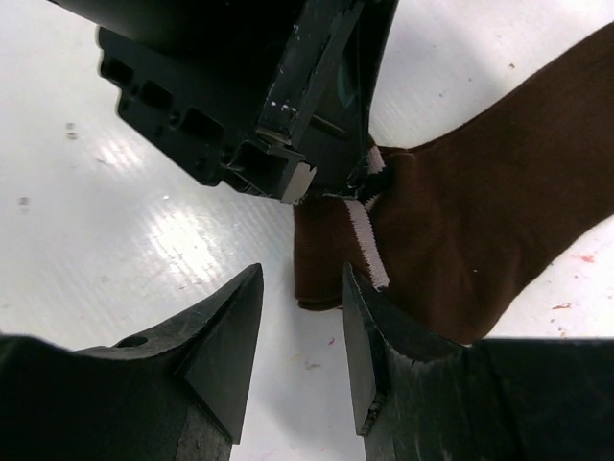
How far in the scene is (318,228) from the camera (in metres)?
0.162

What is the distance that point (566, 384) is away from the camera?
0.031 m

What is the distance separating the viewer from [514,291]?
7.05 inches

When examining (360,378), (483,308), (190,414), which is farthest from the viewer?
(483,308)

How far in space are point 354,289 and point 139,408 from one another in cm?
7.2

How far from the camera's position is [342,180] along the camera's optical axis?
15.0 centimetres

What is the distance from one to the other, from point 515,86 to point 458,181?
5.9 cm

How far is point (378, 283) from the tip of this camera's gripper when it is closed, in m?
0.035

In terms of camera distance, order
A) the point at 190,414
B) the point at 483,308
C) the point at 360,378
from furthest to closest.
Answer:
the point at 483,308 > the point at 360,378 > the point at 190,414

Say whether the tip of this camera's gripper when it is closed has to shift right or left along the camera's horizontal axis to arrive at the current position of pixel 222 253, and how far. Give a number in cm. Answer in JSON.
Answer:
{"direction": "left", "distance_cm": 4.0}

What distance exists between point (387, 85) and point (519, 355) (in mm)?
178

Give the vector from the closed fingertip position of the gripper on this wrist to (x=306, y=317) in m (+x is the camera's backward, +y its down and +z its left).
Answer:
(-0.032, 0.024, -0.001)

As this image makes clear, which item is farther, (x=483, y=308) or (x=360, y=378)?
(x=483, y=308)

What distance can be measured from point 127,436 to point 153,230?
14.3 centimetres

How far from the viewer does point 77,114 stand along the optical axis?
186 millimetres

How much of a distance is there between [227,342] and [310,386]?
9.8cm

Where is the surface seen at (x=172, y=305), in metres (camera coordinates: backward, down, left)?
(-0.181, 0.037, 0.069)

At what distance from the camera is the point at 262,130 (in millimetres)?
72

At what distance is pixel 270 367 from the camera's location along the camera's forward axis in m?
0.180

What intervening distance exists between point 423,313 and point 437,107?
102 millimetres

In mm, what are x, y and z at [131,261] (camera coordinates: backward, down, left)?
(-182, 16, 89)

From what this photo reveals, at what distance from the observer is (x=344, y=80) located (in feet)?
0.393

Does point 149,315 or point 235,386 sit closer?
point 235,386

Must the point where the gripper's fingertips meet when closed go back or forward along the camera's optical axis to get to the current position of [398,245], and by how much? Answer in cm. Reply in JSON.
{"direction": "forward", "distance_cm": 2.4}

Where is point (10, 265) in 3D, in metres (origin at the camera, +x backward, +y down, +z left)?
(-0.181, 0.018, 0.148)

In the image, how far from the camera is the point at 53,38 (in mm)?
188

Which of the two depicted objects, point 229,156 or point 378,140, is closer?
point 229,156
